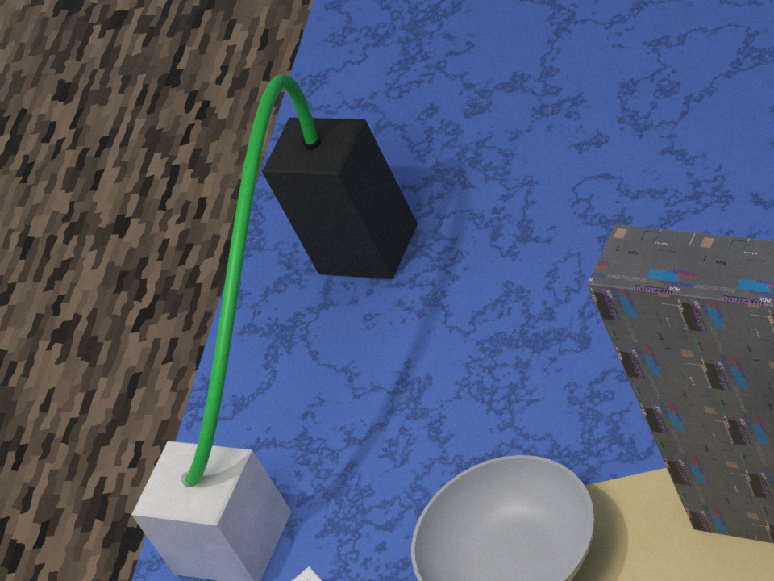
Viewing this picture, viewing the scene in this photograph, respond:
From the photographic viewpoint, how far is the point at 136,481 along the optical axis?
3199 millimetres

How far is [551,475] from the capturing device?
6.064 feet

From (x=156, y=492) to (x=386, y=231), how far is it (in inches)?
13.01

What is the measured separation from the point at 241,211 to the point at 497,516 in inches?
12.24

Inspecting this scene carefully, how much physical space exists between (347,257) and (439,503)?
0.307m

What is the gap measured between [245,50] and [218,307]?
1.628 m

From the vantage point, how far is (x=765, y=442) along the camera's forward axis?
1.664 meters

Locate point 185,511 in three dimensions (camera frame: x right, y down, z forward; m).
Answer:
(-0.158, 0.173, 1.873)

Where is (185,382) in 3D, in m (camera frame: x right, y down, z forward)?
(-0.278, 0.127, 3.290)

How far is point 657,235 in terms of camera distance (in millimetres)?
1608

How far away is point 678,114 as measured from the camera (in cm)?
210.2

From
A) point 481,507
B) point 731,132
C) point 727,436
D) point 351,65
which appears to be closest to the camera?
point 727,436

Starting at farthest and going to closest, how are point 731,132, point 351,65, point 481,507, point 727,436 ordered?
point 351,65 > point 731,132 > point 481,507 > point 727,436

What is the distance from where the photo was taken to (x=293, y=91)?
6.463ft

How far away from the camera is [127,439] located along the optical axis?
3257mm

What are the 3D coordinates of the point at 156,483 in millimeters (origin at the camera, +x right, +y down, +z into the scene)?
(-183, 154, 1903)

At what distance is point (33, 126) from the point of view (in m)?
3.782

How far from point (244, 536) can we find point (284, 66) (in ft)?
6.078

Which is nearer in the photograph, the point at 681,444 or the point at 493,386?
the point at 681,444

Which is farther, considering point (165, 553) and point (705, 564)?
point (165, 553)

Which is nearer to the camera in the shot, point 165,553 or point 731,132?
point 165,553

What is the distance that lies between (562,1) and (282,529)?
615 millimetres

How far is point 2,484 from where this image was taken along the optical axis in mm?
3283
